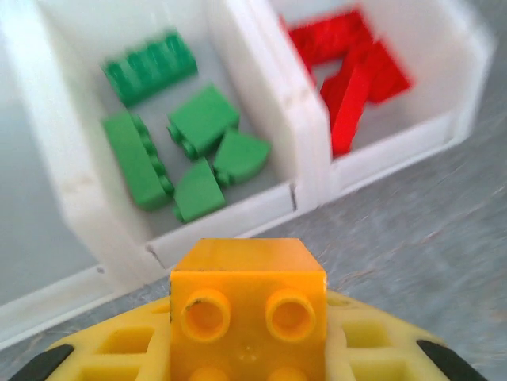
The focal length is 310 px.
Turn the image a quarter turn counterclockwise. Which of the green brick at pixel <200, 123> or the small orange-yellow rectangular plastic brick at pixel <249, 297> would then be further left?
=> The green brick.
In top-left-origin pixel coordinates, would checking whether the y of the small orange-yellow rectangular plastic brick at pixel <249, 297> exceeds the y of the green brick at pixel <200, 123> return true?
=> Yes.
To wedge a folded napkin into the gap between the green lego at pixel <150, 186> and the small orange-yellow rectangular plastic brick at pixel <249, 297>, which side of the green lego at pixel <150, 186> should it go against, from the camera's view: left or right?
=> Right.
If the green lego at pixel <150, 186> rolls and bumps the small orange-yellow rectangular plastic brick at pixel <249, 297>, does the small orange-yellow rectangular plastic brick at pixel <249, 297> get pushed right or left as the camera sees it?
=> Right.
First claim: the small orange-yellow rectangular plastic brick at pixel <249, 297> is not nearer the camera than the green lego at pixel <150, 186>. Second claim: the green lego at pixel <150, 186> is not nearer the camera than the small orange-yellow rectangular plastic brick at pixel <249, 297>. Which is accurate, the first claim or the second claim?
=> The second claim.
